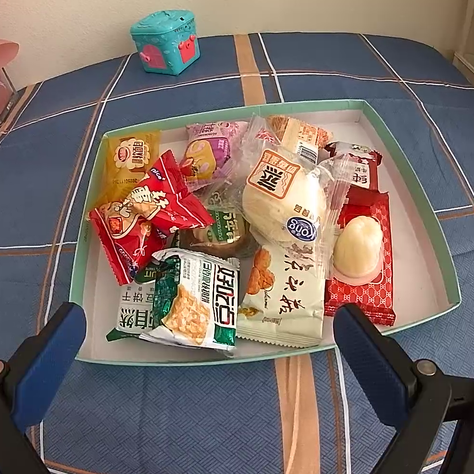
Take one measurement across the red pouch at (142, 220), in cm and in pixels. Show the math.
Actual size: about 7.5 cm
Opposite edges: (104, 249), (187, 188)
Size in the image = sqrt((187 - 104)^2 + (249 - 188)^2) = 103 px
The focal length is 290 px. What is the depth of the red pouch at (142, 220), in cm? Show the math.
Depth = focal length * actual size / size in the image = 290 * 7.5 / 103 = 21.1 cm
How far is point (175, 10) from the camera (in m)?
0.36
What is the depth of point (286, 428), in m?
0.16
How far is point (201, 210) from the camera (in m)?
0.20
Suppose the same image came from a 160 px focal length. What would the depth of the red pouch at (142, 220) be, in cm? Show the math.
Depth = focal length * actual size / size in the image = 160 * 7.5 / 103 = 11.7 cm
